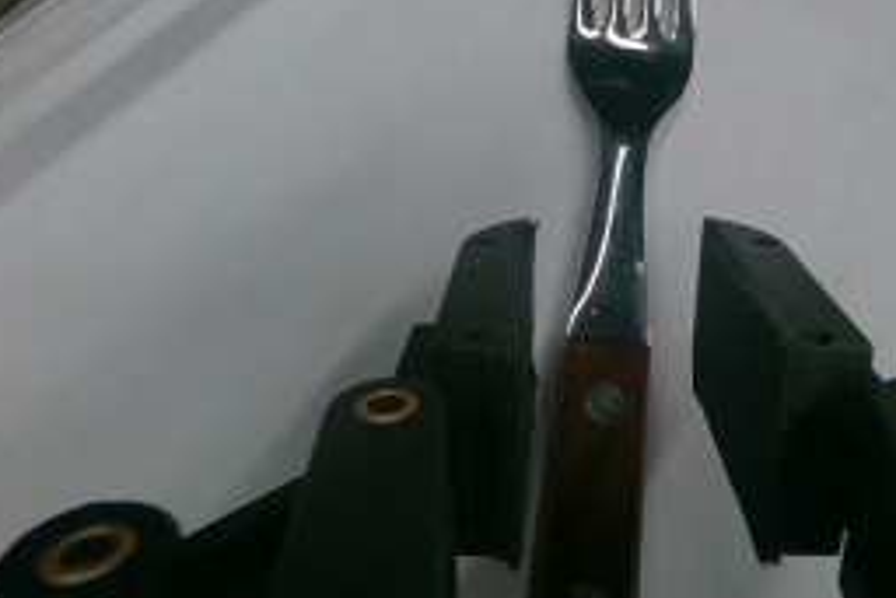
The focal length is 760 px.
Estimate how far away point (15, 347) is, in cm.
11.8
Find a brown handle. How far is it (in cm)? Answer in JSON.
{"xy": [589, 533], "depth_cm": 8.7}
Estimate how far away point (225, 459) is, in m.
0.11
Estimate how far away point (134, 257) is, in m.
0.12
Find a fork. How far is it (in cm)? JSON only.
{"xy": [628, 50], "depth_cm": 14.1}
